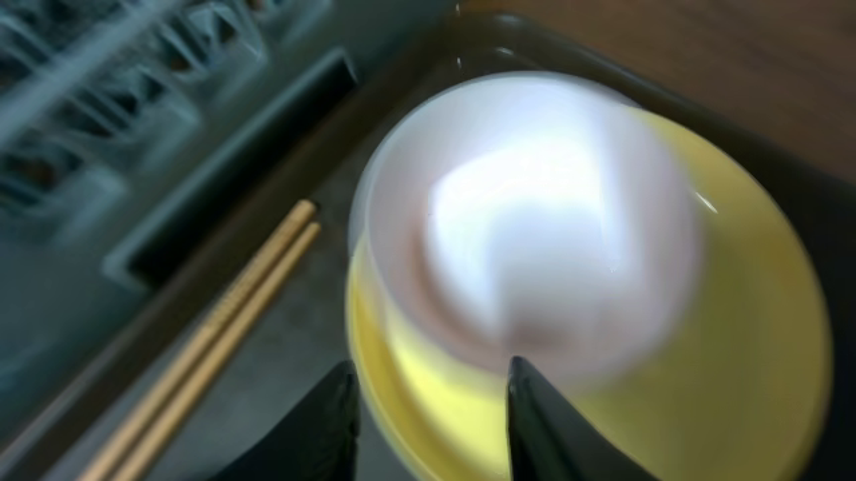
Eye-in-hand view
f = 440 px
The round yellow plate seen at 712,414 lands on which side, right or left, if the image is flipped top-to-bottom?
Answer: right
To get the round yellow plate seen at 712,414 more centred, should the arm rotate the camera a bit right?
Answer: yes
